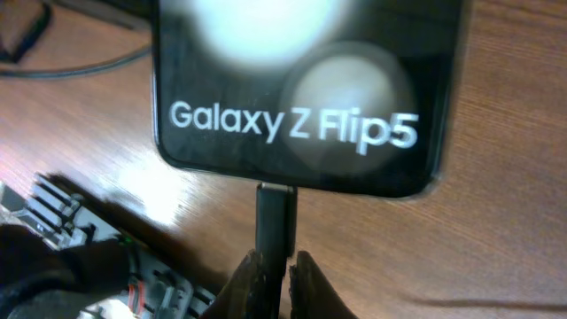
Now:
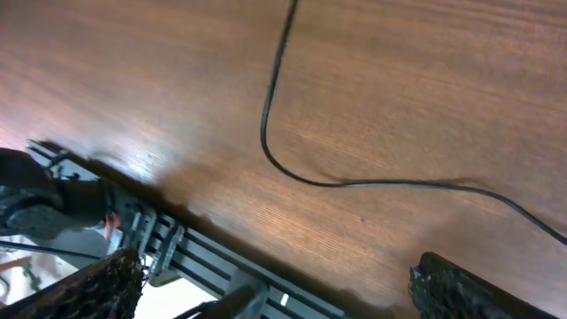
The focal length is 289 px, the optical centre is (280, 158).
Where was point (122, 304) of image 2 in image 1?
on the gripper
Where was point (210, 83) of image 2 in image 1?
hidden
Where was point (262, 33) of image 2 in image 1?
hidden
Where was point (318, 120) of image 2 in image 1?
hidden
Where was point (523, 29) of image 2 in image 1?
out of view
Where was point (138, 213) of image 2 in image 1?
[170, 288]
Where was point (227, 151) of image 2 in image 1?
hidden
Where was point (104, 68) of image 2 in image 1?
[124, 92]
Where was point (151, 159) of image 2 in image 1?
[183, 211]
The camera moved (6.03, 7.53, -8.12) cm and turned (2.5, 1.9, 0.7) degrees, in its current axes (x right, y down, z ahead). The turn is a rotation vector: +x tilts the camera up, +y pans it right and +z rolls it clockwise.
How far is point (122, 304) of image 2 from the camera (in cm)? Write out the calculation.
Match in image 1: it moves with the camera, so can't triangulate
Depth by eye ≈ 8.4 cm
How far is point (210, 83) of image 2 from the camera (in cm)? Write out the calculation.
Match in image 1: hidden, so can't triangulate
Depth by eye ≈ 38.8 cm
